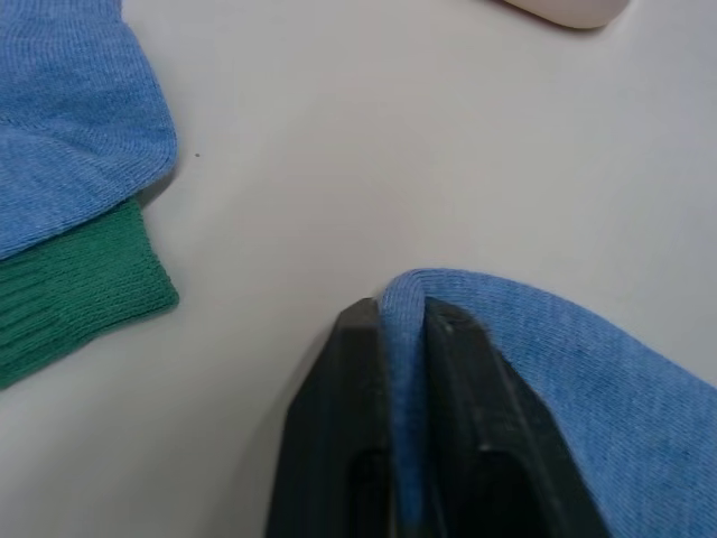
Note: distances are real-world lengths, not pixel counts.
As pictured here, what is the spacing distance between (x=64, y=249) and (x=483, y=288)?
0.090 meters

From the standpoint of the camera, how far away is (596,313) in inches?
4.27

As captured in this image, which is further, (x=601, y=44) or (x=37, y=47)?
(x=601, y=44)

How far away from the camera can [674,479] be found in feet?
0.283

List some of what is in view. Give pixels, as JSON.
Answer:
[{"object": "blue fabric", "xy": [528, 369]}]

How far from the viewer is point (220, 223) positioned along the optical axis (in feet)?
0.352

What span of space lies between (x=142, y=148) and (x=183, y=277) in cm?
3.3

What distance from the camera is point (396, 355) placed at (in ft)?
0.264

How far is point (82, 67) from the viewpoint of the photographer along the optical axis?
0.103m

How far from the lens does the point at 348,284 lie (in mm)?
102

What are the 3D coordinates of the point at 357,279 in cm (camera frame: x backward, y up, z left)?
(-10.2, -0.3, 0.0)

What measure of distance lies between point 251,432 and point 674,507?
8.3 cm

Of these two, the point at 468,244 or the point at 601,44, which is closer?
the point at 468,244

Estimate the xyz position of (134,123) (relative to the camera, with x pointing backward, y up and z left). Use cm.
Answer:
(-10.5, 3.5, 5.4)

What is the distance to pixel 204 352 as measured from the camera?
9.1 cm

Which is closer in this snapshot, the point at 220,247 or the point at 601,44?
the point at 220,247

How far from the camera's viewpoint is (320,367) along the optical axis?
7.3 centimetres

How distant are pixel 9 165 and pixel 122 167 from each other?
0.021 meters
